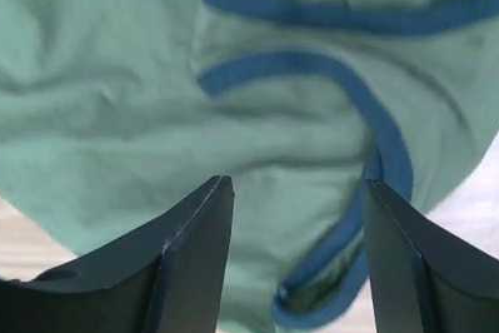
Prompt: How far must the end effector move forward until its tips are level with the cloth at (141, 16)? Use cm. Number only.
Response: 16

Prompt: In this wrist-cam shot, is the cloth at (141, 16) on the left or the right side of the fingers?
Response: left

